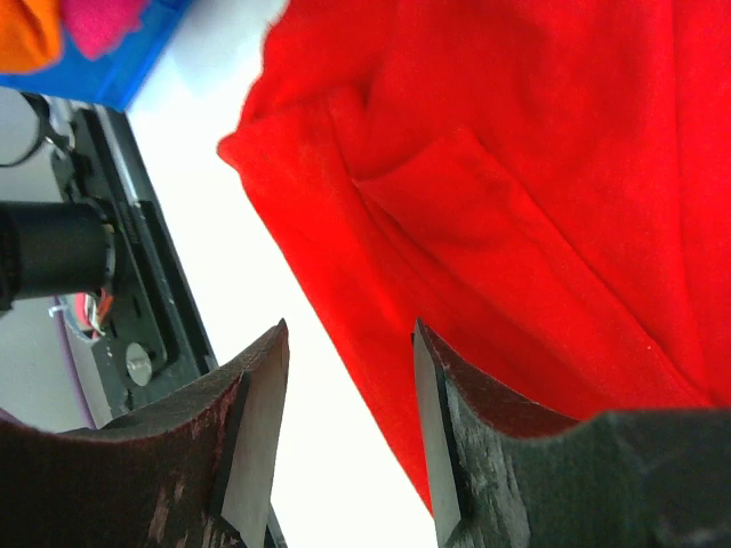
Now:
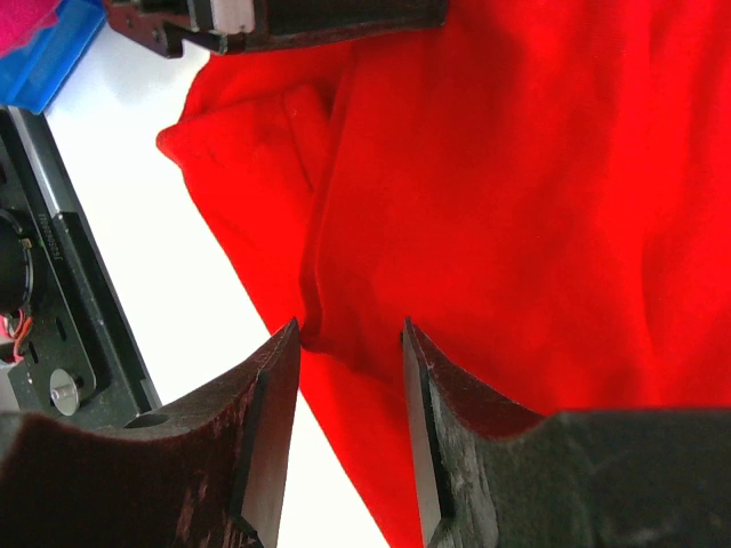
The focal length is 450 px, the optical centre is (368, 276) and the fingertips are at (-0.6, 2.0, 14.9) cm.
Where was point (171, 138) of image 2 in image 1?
[229, 145]
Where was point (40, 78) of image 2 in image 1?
[122, 77]
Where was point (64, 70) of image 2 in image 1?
[144, 68]
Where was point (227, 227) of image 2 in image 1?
[281, 224]
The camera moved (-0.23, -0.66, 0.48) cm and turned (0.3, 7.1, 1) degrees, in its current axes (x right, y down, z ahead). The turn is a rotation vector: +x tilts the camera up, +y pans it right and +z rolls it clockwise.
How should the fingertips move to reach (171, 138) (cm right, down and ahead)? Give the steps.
Match in image 1: (229, 145)
Lens distortion: small
Corrected for the turn = (229, 145) rotated by (-0.3, -7.1, -1) degrees = (163, 144)
Disparity in x = 163 − 171 = -8 px, too small to triangulate
Estimated depth ≈ 18.9 cm
Right of the camera = (x − centre x) × depth / focal length = (171 − 368) × 18.9 / 450 = -8.3 cm
Down from the camera = (y − centre y) × depth / focal length = (138 − 276) × 18.9 / 450 = -5.8 cm
Offset = (right, down, depth) − fingertips = (-8.3, -5.8, 18.9) − (-0.6, 2.0, 14.9) = (-7.7, -7.8, 4.0) cm
Would the fingertips close on that exact spot? no
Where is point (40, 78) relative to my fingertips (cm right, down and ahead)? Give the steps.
Match in image 1: (122, 77)
Lens distortion: small
Corrected for the turn = (122, 77) rotated by (-0.3, -7.1, -1) degrees = (41, 69)
Disparity in y = 69 − 78 = -9 px, too small to triangulate
Estimated depth ≈ 24.5 cm
Right of the camera ≈ -18.1 cm
Down from the camera ≈ -11.0 cm
Offset = (right, down, depth) − fingertips = (-18.1, -11.0, 24.5) − (-0.6, 2.0, 14.9) = (-17.5, -13.0, 9.6) cm
Would the fingertips close on that exact spot? no
